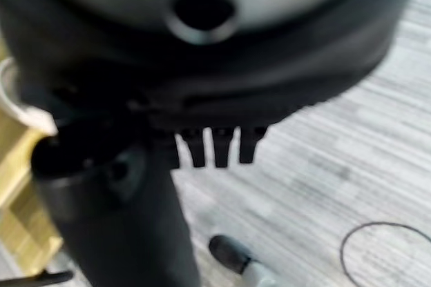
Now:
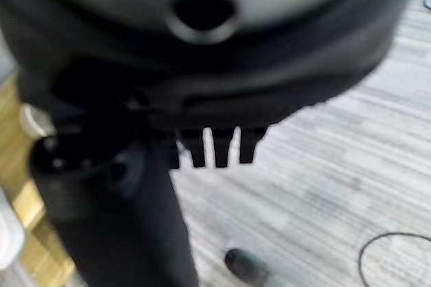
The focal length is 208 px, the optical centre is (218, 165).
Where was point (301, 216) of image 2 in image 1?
[287, 205]
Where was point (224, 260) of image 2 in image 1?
[208, 246]
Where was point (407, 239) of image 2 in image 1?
[392, 230]
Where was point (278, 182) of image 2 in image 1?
[266, 169]
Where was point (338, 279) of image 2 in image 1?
[320, 267]
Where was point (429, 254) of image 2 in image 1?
[414, 246]
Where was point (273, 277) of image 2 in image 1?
[255, 264]
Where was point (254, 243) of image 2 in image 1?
[238, 230]
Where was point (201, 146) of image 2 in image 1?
on the gripper
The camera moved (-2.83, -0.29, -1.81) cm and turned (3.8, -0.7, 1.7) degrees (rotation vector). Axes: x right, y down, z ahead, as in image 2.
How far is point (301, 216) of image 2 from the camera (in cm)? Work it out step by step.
In image 1: (287, 205)
Lens distortion: small
Without the rotation = (287, 205) rotated by (-3.8, 0.7, -1.7) degrees = (292, 218)
Shift in x = 292 - 301 = -9 px, too small to triangulate
Depth by eye ≈ 52.4 cm
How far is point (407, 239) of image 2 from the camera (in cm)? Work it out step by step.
In image 1: (392, 230)
Lens distortion: small
Without the rotation = (392, 230) rotated by (-3.8, 0.7, -1.7) degrees = (403, 241)
Shift in x = 403 - 407 = -4 px, too small to triangulate
Depth by eye ≈ 46.0 cm
